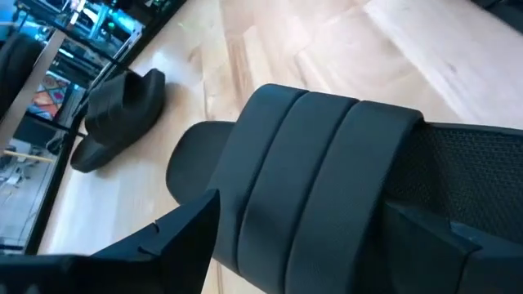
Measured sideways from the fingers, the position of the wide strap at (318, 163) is 12 mm right.
